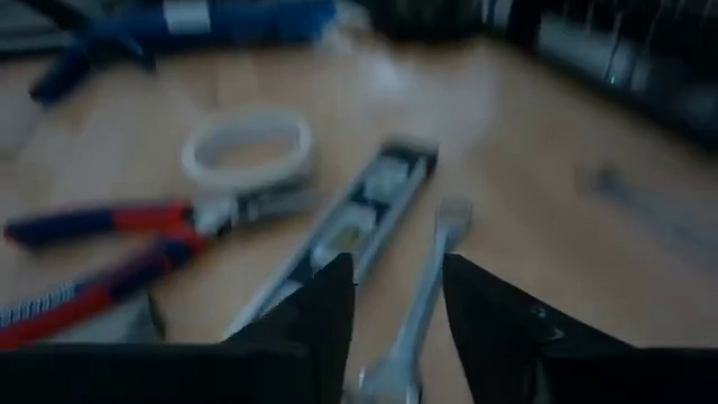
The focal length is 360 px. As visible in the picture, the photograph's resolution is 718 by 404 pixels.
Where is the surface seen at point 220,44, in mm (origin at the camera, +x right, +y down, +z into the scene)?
(-185, -209, 473)

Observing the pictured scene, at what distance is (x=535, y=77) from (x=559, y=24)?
0.061 metres

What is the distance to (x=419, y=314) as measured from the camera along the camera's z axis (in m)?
0.181

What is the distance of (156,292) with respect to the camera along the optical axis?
0.652 feet

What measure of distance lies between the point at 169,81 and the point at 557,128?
1.345 feet

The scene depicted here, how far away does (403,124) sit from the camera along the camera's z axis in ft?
1.064

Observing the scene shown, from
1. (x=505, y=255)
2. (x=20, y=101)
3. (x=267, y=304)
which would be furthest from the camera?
(x=20, y=101)

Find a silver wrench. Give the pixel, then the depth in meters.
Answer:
(425, 296), 0.190 meters

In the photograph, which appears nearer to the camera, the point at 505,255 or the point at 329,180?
the point at 505,255

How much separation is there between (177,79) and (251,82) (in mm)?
93

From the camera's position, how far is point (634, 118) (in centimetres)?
31.9

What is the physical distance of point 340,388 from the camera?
3.38 inches

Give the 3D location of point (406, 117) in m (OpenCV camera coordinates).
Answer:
(0.042, -0.079, 0.333)

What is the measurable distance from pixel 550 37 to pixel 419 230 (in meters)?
0.318

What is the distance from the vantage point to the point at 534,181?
0.854 feet

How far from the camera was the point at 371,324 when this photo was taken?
0.181m

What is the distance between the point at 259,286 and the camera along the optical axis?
20.0cm

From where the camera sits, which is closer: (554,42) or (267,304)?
(267,304)
